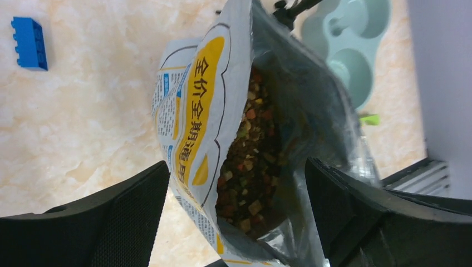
Q: How far do the fingertips need to slide left or right to match up with the bag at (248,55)? [mm]
A: 5 mm to the right
Q: Forward gap along the approach axis between gripper tips and the bag? [mm]
A: 43 mm
Q: Do you need to move left to be aligned with the block?
A: yes
Q: Going 100 mm along the direction the fingers point: short of the block still?
A: yes
